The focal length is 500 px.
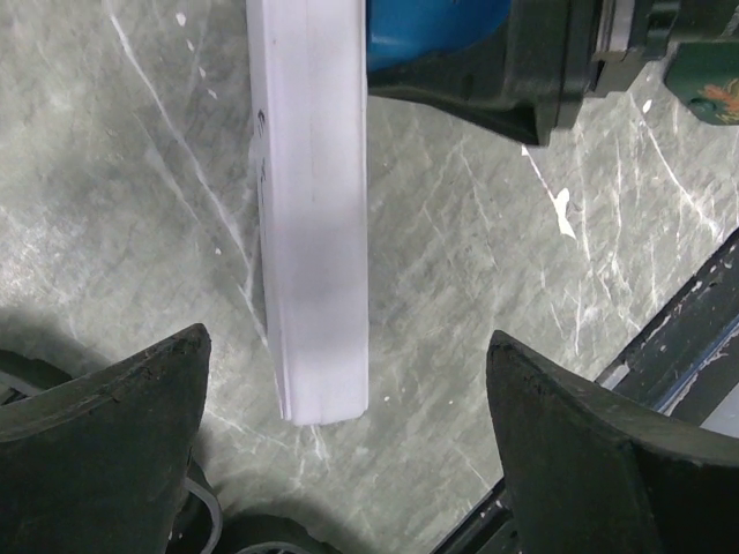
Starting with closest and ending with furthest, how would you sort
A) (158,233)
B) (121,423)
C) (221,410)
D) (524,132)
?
(121,423) → (524,132) → (158,233) → (221,410)

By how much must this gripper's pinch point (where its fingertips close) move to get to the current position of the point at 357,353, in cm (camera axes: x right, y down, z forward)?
(0.2, 0.8, 2.2)

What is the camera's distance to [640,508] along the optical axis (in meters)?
0.06

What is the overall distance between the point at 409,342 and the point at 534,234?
9.7 cm

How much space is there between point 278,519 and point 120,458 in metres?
0.20

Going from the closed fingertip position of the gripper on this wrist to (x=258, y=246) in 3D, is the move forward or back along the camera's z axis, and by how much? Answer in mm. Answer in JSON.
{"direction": "forward", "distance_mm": 83}

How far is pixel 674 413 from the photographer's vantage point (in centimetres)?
38.3

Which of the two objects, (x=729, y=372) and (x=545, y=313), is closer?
(x=545, y=313)

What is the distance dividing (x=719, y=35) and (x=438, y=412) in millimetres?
229

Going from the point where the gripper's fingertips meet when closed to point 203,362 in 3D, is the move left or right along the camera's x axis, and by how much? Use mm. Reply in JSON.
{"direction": "left", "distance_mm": 41}

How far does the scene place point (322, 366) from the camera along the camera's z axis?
0.17 m

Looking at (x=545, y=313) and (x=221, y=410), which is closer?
(x=221, y=410)

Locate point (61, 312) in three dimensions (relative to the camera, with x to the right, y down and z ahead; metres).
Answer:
(-0.129, 0.015, 0.207)

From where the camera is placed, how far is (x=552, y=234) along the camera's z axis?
0.978 ft

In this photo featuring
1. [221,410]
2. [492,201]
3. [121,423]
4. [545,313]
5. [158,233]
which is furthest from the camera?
[545,313]

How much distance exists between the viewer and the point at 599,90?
17.1 cm

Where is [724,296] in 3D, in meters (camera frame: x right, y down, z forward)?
(0.271, 0.015, 0.377)

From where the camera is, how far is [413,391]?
0.29 m

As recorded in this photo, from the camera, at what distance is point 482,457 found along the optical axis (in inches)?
12.80

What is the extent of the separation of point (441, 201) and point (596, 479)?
200mm

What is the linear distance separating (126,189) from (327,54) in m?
0.11

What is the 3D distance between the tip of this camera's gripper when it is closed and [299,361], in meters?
0.03

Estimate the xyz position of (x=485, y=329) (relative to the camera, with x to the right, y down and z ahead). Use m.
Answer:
(0.069, 0.031, 0.298)

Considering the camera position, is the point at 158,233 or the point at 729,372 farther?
the point at 729,372

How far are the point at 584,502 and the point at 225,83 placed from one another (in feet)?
0.65

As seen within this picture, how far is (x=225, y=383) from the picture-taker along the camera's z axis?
0.800 feet

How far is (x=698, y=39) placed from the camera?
137 millimetres
